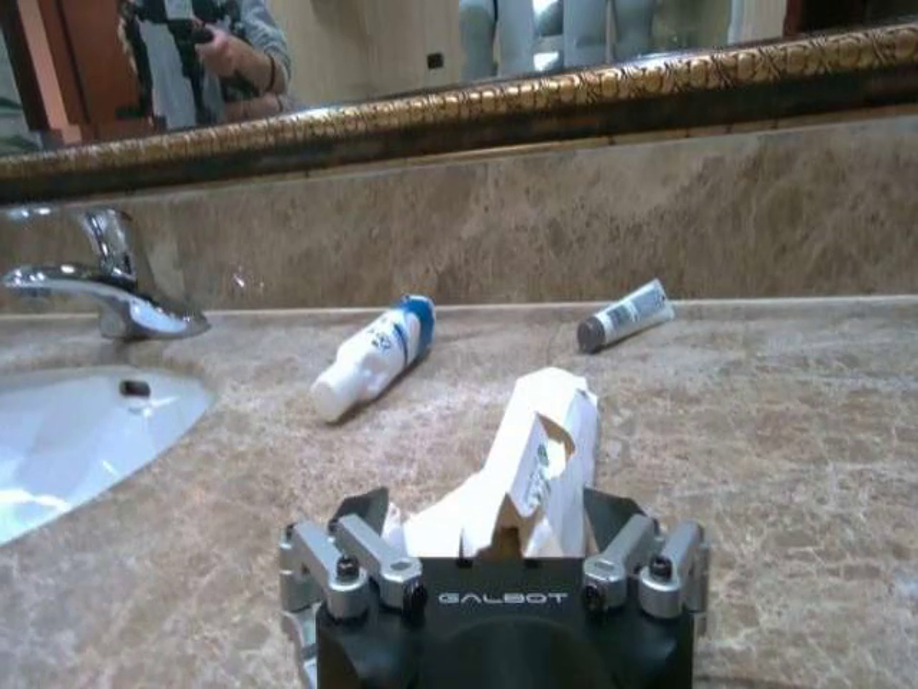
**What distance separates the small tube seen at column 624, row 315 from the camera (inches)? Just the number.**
16.2

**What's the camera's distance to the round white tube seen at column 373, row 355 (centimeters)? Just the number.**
35.8

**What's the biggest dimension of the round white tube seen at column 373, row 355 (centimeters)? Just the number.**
13.5

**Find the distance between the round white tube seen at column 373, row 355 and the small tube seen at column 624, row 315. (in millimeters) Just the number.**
219

